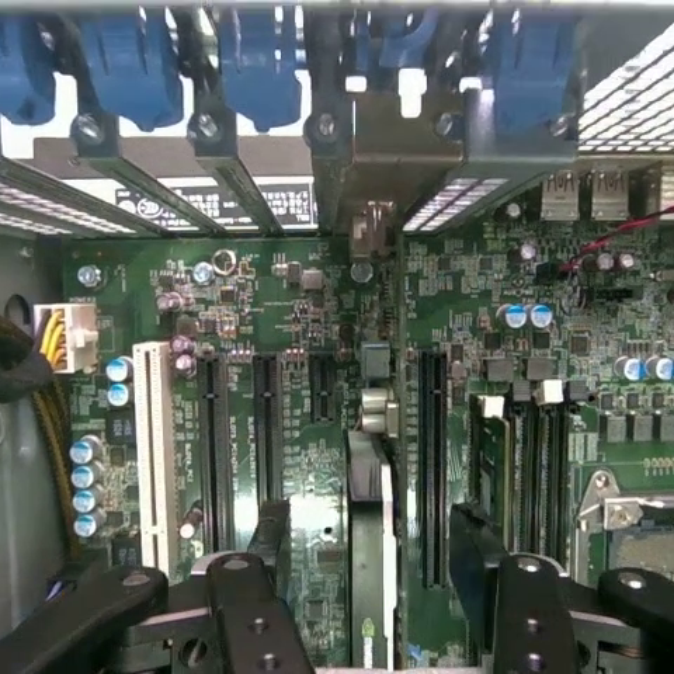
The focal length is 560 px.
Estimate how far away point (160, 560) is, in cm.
19.9
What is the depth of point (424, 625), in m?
0.215
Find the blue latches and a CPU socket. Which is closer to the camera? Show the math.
Blue latches: at (124, 70), depth ≈ 8.1 cm
CPU socket: at (664, 513), depth ≈ 21.4 cm
Compare the depths: 8.1 < 21.4
Closer: blue latches
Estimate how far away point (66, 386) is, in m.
0.204
